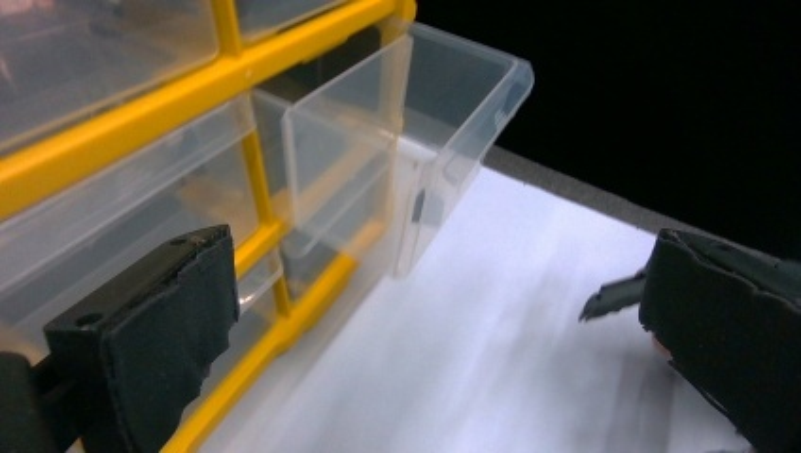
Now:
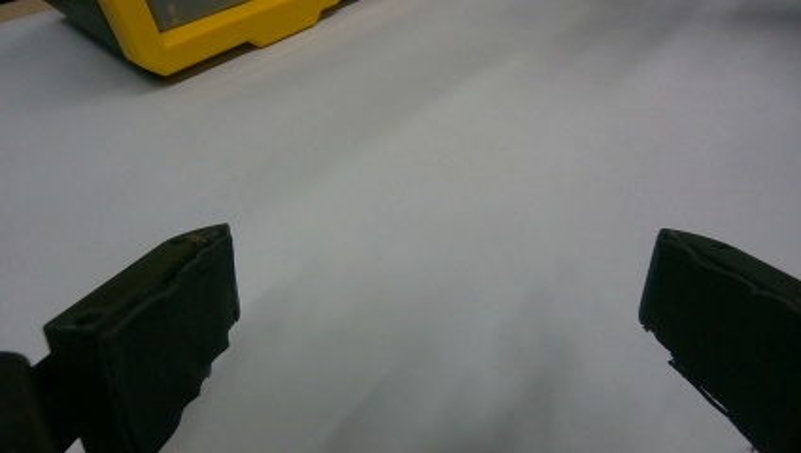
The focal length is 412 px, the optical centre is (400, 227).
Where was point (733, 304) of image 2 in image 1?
on the gripper
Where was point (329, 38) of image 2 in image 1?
out of view
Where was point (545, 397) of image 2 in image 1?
out of view
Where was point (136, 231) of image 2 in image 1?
out of view
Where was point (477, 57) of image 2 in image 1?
out of view
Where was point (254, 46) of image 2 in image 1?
out of view
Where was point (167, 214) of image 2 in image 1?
out of view
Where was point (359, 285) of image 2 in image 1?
out of view
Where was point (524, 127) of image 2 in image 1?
out of view
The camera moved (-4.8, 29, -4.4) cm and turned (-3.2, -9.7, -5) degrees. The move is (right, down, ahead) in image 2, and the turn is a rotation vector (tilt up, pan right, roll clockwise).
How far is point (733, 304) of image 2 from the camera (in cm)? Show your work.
In image 1: it moves with the camera, so can't triangulate
Depth by eye: about 6.6 cm
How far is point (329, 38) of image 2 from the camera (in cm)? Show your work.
In image 1: out of view, so can't triangulate
Depth by eye: about 29.0 cm
